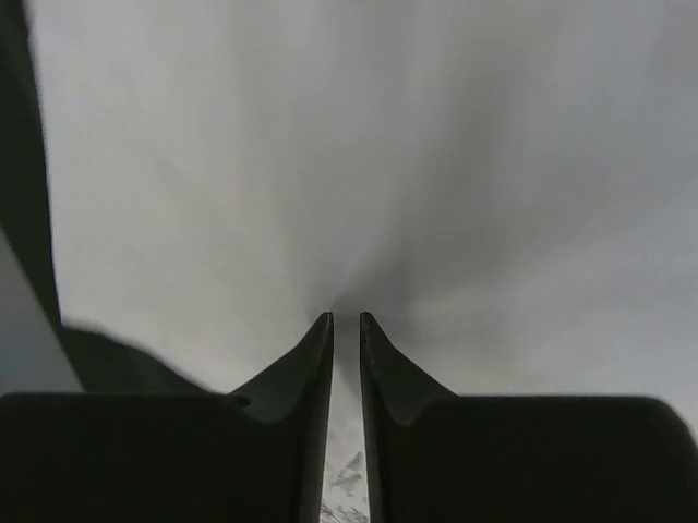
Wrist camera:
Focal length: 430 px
Q: I'm checking: the spot at pixel <8, 220> further than 0.1 meters from the camera? Write 1 for yes and 0 for no.
A: 1
Q: Out of the spot at pixel <494, 255> and the spot at pixel <630, 84>, which is closer in? Tell me briefly.
A: Should be the spot at pixel <630, 84>.
Q: Find the depth of the spot at pixel <75, 73>. Tell me briefly.
A: About 0.155 meters from the camera.
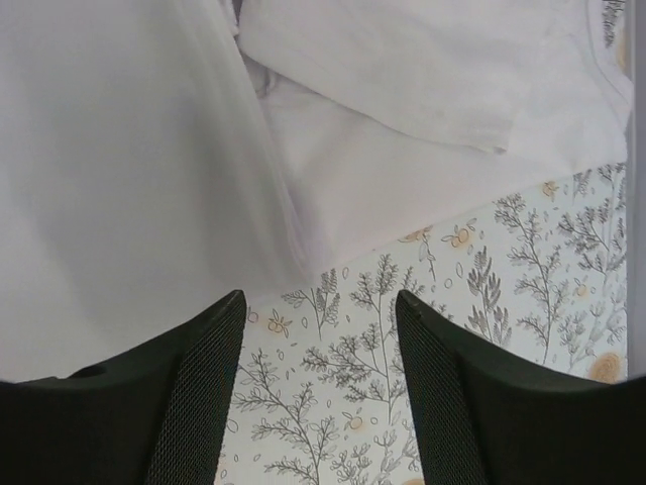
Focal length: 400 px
Q: I'm checking: the spot at pixel <69, 161> further than 0.07 meters from the camera? Write 1 for yes and 0 for no.
A: 1
Q: Out of the spot at pixel <286, 172> and the spot at pixel <447, 354>, which is closer in? Tell me briefly.
A: Should be the spot at pixel <447, 354>.
Q: Find the depth of the spot at pixel <290, 348>. Tell me briefly.
A: About 0.230 meters from the camera.
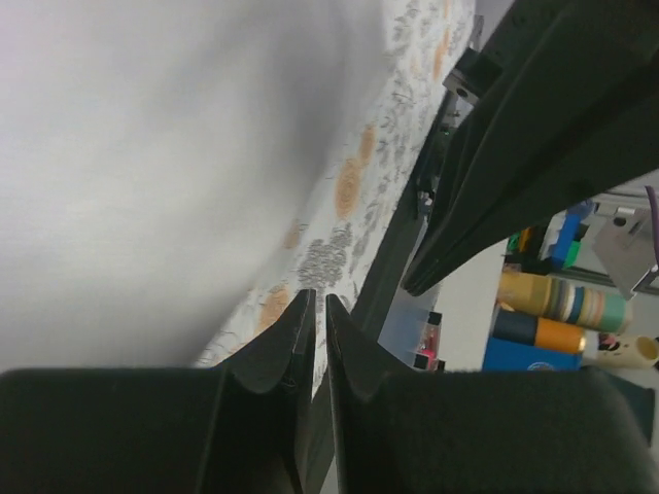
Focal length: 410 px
Q: I'm checking: the spot at pixel <200, 215> further than 0.1 meters from the camera? Write 1 for yes and 0 for no.
A: 1
Q: Out of the spot at pixel <555, 211> and the spot at pixel <63, 263>, which is closer in? Tell me briefly.
A: Should be the spot at pixel <63, 263>.
Q: Find the depth of the spot at pixel <650, 260>. Tell me briefly.
A: About 0.807 meters from the camera.
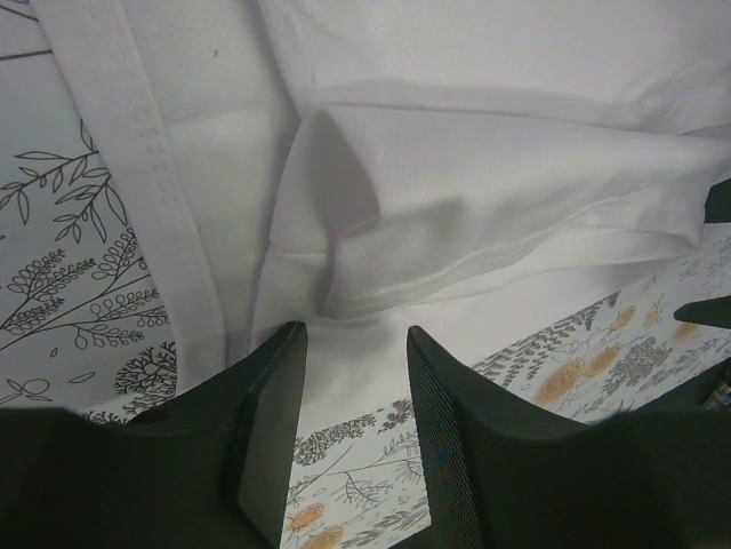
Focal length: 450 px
Q: I'm checking: the spot at pixel <181, 188> further than 0.2 meters from the camera? Write 1 for yes and 0 for no.
A: 0
Q: Out of the spot at pixel <658, 86> and the spot at pixel <315, 249>, which is closer in? Tell me briefly.
A: Should be the spot at pixel <315, 249>.
Q: Find the depth of the spot at pixel <334, 240>. Tell me briefly.
A: About 0.121 meters from the camera.
